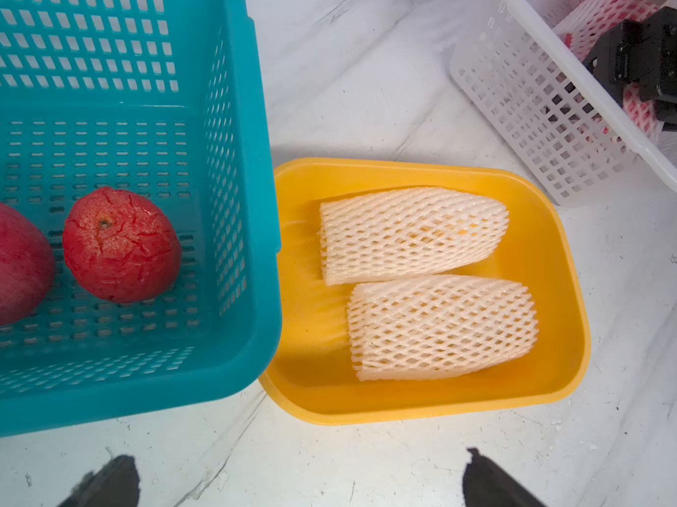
[request] In this gripper-camera view, which is farther from the fingertips: the teal basket at (38, 100) or the yellow tub at (309, 379)?
1. the yellow tub
2. the teal basket
[reply] 2.
[request] Up or down in the image: which way must the yellow tub at (309, 379) move to reach the white basket at (537, 94)?
1. up
2. down
[reply] 1.
[request] To bring the teal basket at (38, 100) to the white basket at (537, 94), is the motion to the right or to the left in the image?
1. left
2. right
[reply] 2.
